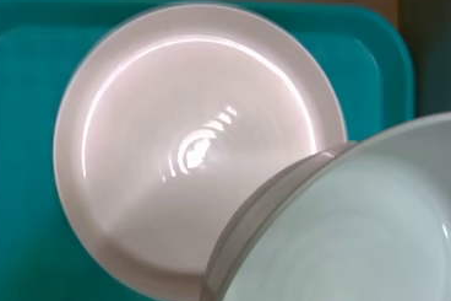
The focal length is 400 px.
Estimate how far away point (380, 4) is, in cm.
28.6
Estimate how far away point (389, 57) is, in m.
0.28
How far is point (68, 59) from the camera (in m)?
0.25
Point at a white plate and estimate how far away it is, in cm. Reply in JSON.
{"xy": [201, 105], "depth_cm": 26.4}
